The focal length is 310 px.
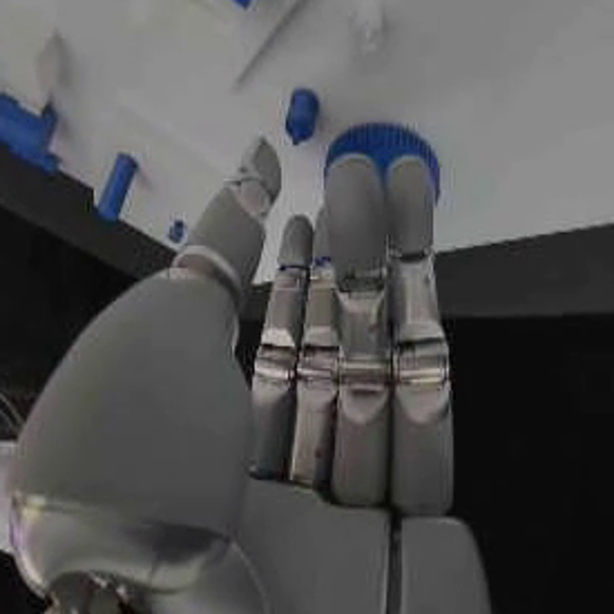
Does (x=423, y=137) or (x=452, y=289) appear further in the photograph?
(x=452, y=289)

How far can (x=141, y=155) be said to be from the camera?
0.539ft

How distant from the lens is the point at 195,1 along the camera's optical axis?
87 millimetres

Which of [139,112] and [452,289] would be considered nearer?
[139,112]

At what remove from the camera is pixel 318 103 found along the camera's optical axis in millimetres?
128

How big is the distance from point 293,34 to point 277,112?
1.54 inches

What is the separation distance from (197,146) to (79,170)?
0.494 ft

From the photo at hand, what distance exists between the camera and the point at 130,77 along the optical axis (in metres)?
0.12

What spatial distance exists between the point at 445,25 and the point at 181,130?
0.14 metres

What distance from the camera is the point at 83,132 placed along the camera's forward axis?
166 millimetres

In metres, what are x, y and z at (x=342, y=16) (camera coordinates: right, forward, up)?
(0.018, 0.091, 0.082)

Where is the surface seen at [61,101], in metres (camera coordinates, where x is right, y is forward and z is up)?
(-0.157, 0.137, 0.114)

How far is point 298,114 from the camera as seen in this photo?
0.402 ft

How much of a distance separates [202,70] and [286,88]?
0.133ft

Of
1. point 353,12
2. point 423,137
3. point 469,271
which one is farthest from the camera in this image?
point 469,271

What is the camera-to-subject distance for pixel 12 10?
0.07 m

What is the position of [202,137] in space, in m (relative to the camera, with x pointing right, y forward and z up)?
(-0.059, 0.159, 0.081)

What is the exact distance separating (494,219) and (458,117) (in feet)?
0.21

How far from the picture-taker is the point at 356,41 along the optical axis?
9.9 cm

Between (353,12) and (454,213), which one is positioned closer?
(353,12)

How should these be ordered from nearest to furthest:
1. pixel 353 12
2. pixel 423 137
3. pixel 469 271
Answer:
pixel 353 12
pixel 423 137
pixel 469 271

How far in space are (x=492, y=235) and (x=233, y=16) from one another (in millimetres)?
167

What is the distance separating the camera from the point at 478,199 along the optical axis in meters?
0.15
